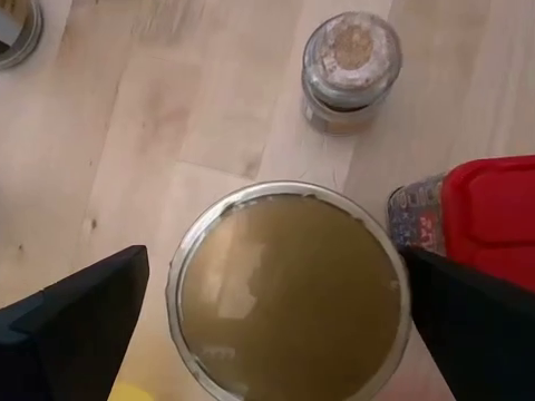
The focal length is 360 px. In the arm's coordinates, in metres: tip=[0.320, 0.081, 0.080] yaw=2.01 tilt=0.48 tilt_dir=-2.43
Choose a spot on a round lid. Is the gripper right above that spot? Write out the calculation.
Round lid: pixel (288, 289)
Where the gripper would land: (271, 267)
Error right in the image ≈ 0.005 m
Error up in the image ≈ -0.003 m
Image right, in the arm's axes = (cos(yaw), sin(yaw)) = (cos(2.01), sin(2.01)) = (-0.425, 0.905)
Image up, in the arm's axes = (-sin(yaw), cos(yaw)) = (-0.905, -0.425)
Move = error right × image right + error up × image up = 0.005 × (-0.425, 0.905) + (-0.003) × (-0.905, -0.425) = (0.001, 0.006) m
Goal = tip + move = (0.320, 0.081) + (0.001, 0.006) = (0.321, 0.087) m
Length of the move = √(0.001² + 0.006²) = 0.006 m
Lined up (within 0.02 m)? 0.006 < 0.02, so yes
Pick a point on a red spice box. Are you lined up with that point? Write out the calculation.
Red spice box: pixel (498, 213)
Where the gripper would land: (271, 267)
Error right in the image ≈ 0.067 m
Error up in the image ≈ 0.016 m
Image right, in the arm's axes = (cos(yaw), sin(yaw)) = (cos(2.01), sin(2.01)) = (-0.425, 0.905)
Image up, in the arm's axes = (-sin(yaw), cos(yaw)) = (-0.905, -0.425)
Move = error right × image right + error up × image up = 0.067 × (-0.425, 0.905) + 0.016 × (-0.905, -0.425) = (-0.043, 0.054) m
Goal = tip + move = (0.320, 0.081) + (-0.043, 0.054) = (0.277, 0.135) m
Length of the move = √((-0.043)² + 0.054²) = 0.069 m
Lined up (within 0.02 m)? 0.069 ≥ 0.02, so no
